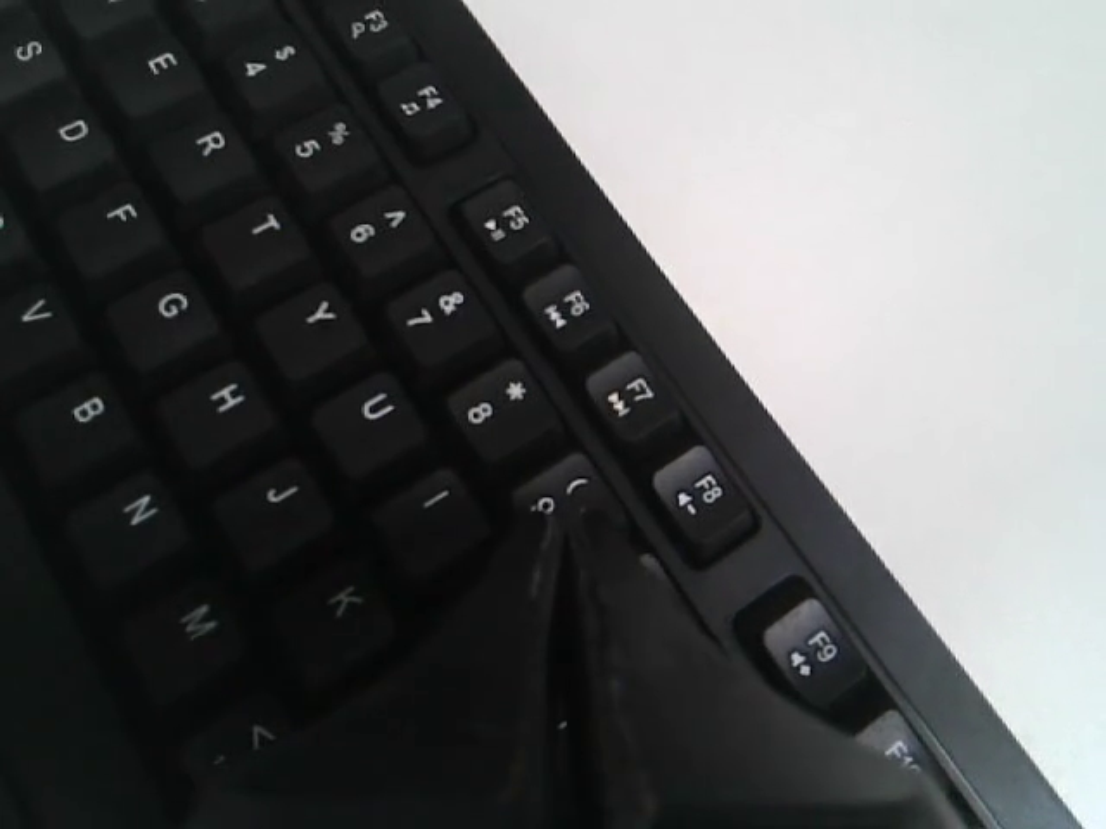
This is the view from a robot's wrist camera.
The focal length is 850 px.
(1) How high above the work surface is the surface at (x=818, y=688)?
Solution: 1.0 inches
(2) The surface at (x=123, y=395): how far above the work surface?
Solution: 1.0 inches
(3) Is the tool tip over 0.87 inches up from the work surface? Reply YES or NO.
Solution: YES
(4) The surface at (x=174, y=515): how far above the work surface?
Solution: 1.0 inches
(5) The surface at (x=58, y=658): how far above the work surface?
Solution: 1.0 inches
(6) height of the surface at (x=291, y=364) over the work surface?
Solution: 1.0 inches
